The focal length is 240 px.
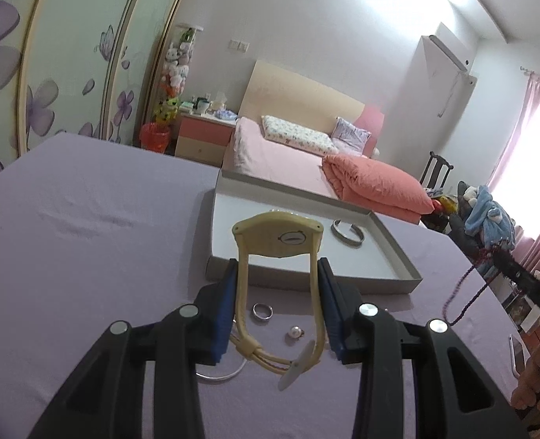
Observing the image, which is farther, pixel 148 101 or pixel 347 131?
pixel 347 131

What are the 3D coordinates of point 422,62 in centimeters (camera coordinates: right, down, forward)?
(172.6, -176.9, 190.0)

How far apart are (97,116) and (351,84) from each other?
7.271 ft

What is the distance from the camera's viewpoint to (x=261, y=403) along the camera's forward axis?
15.5 centimetres

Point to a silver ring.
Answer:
[262, 310]

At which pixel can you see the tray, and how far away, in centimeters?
(394, 260), 38.7 centimeters

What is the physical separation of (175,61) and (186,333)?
6.962 ft

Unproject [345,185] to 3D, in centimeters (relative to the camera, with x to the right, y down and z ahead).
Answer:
(44.9, -20.1, 138.4)

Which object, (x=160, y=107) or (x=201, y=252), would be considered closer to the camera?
(x=201, y=252)

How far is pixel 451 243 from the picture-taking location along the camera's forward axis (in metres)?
0.624

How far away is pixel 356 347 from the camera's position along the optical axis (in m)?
0.062

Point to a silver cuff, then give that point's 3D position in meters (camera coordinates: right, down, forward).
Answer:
(347, 231), at (0.147, 0.023, 0.440)

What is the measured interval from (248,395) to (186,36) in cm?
218.9

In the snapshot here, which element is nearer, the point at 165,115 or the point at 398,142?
the point at 165,115

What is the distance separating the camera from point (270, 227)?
11.3 centimetres

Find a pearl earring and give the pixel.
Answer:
(294,331)

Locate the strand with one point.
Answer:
(472, 288)

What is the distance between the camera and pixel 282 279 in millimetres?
263

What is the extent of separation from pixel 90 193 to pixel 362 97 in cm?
251.6

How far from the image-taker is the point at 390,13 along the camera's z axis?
1.557 m

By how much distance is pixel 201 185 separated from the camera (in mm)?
399

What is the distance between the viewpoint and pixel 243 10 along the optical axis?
1508 mm
